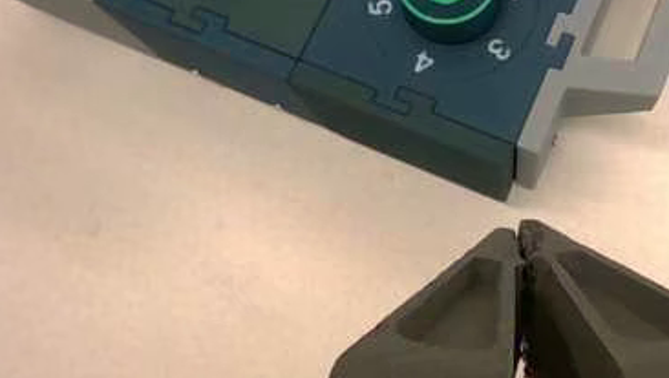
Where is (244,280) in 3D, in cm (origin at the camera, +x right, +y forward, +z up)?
(-4.4, 42.3, -4.6)

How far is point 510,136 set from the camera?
0.319m

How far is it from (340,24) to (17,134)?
219mm

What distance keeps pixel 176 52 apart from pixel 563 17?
0.627 feet

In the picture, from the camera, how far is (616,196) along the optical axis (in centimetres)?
38.7

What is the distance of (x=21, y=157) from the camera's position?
0.465 meters

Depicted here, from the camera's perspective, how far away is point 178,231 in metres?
0.437

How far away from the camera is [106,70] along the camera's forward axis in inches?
18.31

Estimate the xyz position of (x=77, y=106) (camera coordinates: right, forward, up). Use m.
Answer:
(-0.140, 0.464, 0.048)

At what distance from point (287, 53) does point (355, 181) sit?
9.7 cm

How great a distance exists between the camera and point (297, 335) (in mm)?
412

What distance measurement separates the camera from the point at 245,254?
1.398 feet

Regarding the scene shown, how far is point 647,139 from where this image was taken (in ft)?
1.275

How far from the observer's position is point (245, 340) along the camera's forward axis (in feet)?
1.369

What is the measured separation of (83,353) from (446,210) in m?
0.199

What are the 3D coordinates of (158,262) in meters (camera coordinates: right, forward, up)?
(-0.089, 0.436, -0.037)

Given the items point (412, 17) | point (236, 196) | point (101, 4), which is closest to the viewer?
point (412, 17)

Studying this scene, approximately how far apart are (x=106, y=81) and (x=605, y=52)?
0.279 meters

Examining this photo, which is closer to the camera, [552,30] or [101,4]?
[552,30]

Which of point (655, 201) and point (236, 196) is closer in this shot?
point (655, 201)

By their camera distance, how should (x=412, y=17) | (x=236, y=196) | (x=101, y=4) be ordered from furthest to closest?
(x=236, y=196) > (x=101, y=4) > (x=412, y=17)

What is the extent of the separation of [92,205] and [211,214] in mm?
66

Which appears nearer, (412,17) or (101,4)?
(412,17)
